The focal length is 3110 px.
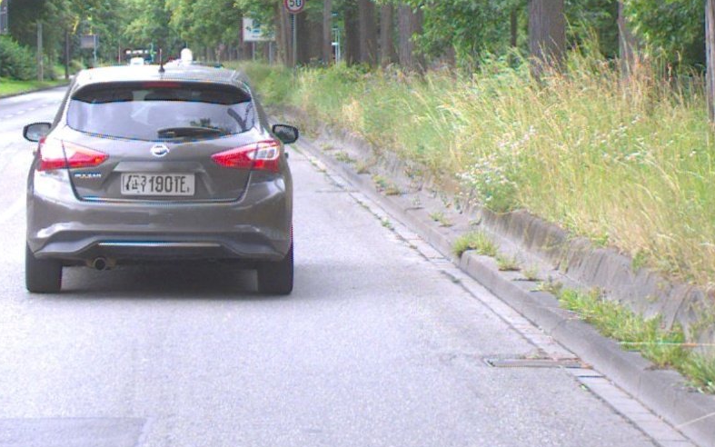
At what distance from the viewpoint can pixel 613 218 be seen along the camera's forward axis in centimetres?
2053

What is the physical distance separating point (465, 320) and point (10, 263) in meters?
5.75

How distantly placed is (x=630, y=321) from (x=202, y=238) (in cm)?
388

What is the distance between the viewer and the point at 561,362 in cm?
1619

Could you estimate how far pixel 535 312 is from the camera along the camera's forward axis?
19489mm

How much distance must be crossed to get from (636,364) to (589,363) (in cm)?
92

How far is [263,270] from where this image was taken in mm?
20155

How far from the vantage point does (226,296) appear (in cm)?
2070

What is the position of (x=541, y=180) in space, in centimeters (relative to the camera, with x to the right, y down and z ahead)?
(146, -34, 2486)

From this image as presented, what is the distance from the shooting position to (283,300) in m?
20.3

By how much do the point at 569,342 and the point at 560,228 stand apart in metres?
5.53

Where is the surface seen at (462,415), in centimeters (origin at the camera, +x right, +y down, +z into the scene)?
(46, 84, 1373)

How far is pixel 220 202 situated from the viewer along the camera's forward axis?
19438mm

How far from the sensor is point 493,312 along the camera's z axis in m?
19.4

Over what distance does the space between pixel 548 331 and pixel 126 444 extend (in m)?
6.04

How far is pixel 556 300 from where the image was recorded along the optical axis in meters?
19.0

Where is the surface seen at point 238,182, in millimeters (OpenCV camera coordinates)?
(-746, -259, 19504)
